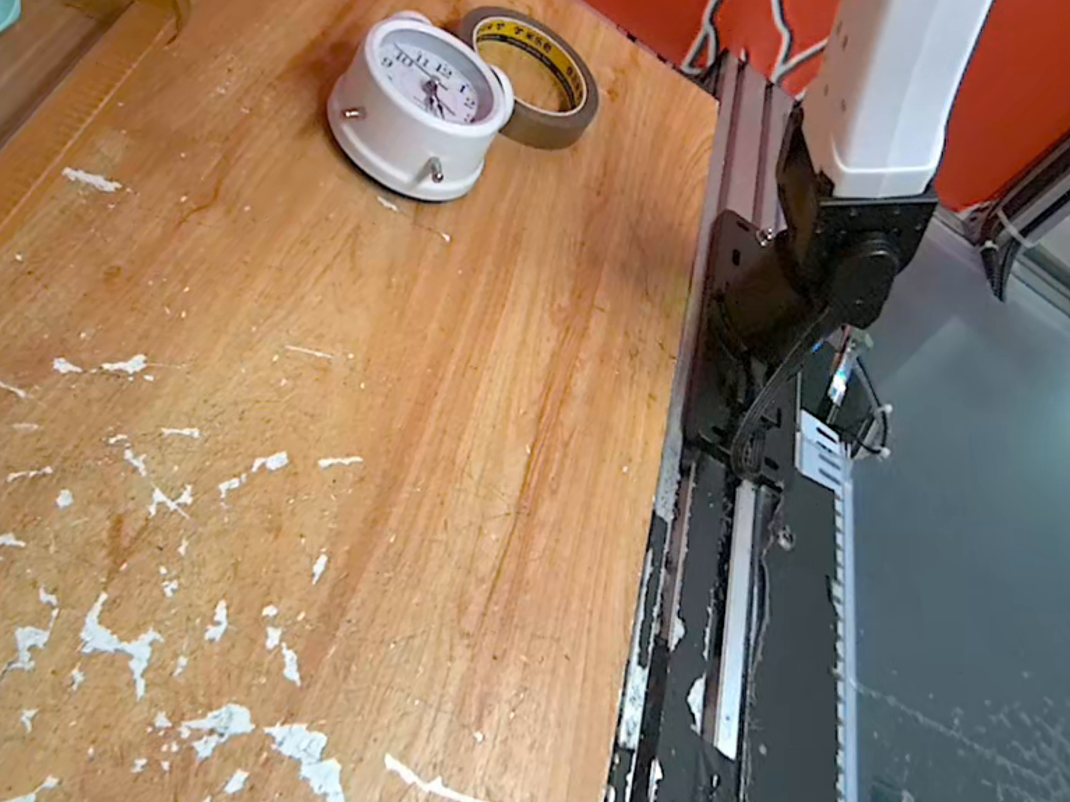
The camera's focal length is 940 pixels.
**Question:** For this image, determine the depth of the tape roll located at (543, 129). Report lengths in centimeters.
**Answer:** The depth is 57.2 cm.

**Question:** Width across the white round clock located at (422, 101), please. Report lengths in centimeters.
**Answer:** I'd estimate 7.8 cm.

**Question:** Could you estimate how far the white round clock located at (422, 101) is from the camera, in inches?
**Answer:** About 19.0 in from the camera.

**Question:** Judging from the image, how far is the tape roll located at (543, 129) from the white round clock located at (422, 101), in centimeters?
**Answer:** Around 10.7 cm, point to point.

